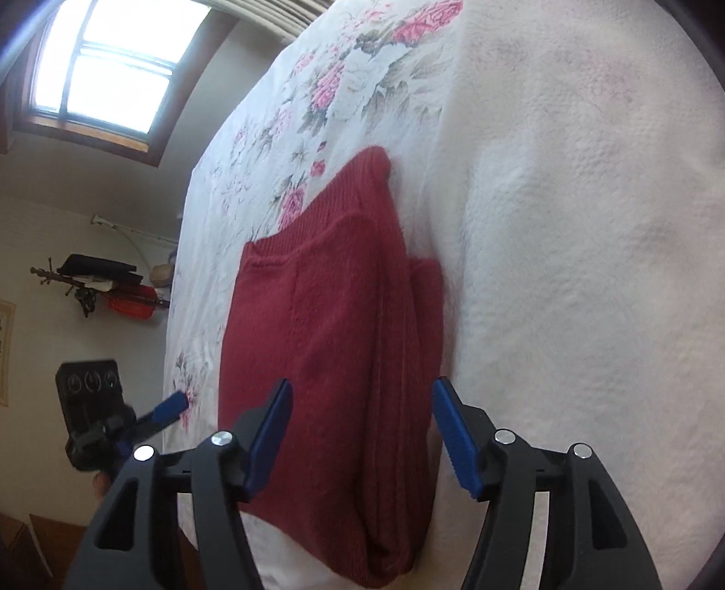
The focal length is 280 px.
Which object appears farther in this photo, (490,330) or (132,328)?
(132,328)

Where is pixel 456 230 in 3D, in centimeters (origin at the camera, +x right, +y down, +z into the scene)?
(5.5, -3.8, 15.7)

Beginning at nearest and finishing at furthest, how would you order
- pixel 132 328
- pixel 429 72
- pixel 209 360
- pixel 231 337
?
1. pixel 429 72
2. pixel 231 337
3. pixel 209 360
4. pixel 132 328

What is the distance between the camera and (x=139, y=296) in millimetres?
1819

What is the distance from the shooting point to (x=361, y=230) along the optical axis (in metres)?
0.170

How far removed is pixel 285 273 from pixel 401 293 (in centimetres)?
11.1

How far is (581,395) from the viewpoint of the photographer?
3.57 inches

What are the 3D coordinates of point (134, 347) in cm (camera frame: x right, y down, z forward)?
(-201.8, 43.6, 188.3)

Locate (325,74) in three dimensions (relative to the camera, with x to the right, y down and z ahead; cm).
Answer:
(-6.8, -41.5, 41.2)

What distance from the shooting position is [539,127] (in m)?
0.122

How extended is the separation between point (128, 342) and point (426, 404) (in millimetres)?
2716

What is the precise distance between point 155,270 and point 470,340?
9.369 feet

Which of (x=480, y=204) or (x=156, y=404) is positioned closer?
(x=480, y=204)

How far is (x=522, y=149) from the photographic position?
130 mm

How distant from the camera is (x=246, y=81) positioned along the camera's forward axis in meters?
1.231

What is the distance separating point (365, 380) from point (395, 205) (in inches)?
4.90

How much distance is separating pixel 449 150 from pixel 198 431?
2.093 ft

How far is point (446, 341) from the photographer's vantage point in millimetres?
149

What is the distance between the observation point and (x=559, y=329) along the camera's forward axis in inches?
4.15

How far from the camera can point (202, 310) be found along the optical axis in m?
0.632

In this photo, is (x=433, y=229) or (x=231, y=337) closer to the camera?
(x=433, y=229)

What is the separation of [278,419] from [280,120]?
62.4cm

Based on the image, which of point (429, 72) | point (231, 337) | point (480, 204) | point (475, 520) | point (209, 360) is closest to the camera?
point (475, 520)
